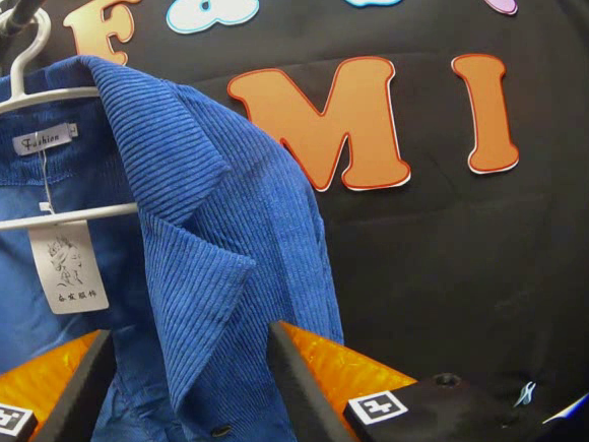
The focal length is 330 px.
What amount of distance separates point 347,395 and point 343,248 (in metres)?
0.66

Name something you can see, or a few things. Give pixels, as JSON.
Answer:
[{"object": "blue corduroy jacket", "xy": [189, 226]}, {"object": "white hanger", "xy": [19, 81]}]

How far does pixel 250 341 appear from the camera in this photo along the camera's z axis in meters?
0.24

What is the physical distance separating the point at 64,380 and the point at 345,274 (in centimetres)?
71.3

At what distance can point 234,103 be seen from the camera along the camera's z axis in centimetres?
65.7

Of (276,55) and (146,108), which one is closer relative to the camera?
(146,108)

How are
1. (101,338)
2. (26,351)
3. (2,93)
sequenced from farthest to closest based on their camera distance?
1. (26,351)
2. (2,93)
3. (101,338)

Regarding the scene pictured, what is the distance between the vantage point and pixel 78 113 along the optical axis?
17.8 centimetres

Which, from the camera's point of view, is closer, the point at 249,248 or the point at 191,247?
the point at 191,247

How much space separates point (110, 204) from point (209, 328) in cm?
12.4

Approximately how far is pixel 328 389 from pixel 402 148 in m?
0.67

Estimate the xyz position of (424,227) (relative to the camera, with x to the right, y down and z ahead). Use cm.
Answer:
(30.7, 2.1, 71.8)

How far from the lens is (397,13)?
61.5 cm

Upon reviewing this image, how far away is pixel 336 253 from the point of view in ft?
2.45

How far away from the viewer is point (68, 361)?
94 millimetres

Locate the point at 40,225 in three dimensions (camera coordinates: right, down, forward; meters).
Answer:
(-0.177, 0.007, 0.179)

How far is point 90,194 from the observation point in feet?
0.65

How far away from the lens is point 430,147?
67.4 cm
